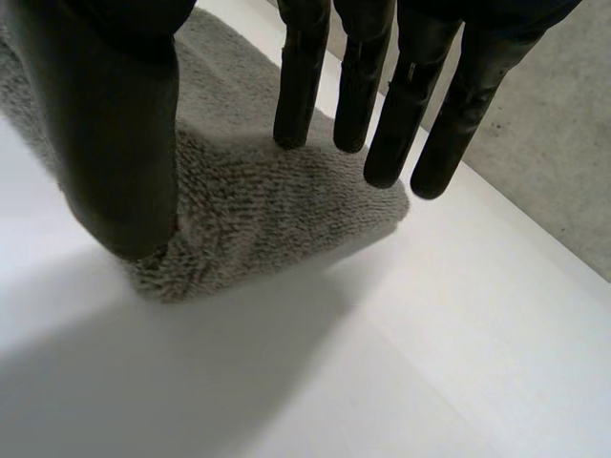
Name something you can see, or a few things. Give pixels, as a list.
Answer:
- cloth (278, 210)

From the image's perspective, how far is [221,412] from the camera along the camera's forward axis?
0.14 meters

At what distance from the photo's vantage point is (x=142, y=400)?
126 mm

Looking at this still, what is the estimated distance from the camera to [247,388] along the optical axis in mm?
146

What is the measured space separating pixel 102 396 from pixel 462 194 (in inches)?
20.52

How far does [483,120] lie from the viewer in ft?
2.04

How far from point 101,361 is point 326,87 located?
1.786 ft

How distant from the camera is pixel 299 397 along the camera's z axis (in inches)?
6.08

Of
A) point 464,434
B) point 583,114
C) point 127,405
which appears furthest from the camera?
point 583,114

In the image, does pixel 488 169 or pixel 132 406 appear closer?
pixel 132 406

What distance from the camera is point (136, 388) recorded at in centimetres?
12.8

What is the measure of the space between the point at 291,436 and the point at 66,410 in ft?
0.26

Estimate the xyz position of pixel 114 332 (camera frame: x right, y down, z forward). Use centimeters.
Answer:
(-6.8, 3.9, 13.6)

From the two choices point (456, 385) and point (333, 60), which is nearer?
point (456, 385)

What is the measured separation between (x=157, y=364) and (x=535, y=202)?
64.8 cm

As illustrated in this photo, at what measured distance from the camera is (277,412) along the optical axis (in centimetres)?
14.6

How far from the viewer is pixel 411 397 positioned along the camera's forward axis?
18.5 cm

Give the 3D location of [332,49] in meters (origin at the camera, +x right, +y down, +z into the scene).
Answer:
(0.060, -0.345, 0.731)
